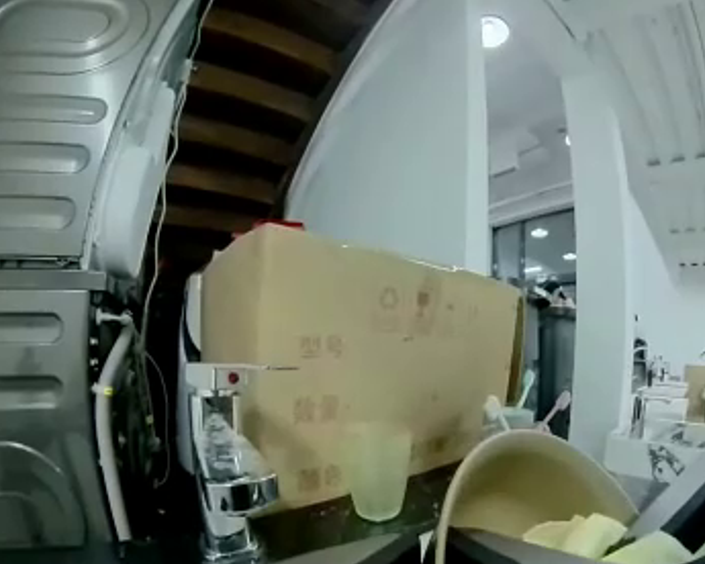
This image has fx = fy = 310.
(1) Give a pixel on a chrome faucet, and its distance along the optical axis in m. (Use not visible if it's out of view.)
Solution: (221, 460), 0.177m
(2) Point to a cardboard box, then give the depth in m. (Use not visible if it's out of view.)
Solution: (370, 352), 0.396m
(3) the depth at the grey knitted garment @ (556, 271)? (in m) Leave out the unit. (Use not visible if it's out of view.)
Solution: not visible
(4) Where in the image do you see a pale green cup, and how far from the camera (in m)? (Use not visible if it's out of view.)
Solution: (379, 473), 0.278m
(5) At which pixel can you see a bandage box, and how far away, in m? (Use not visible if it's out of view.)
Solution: not visible
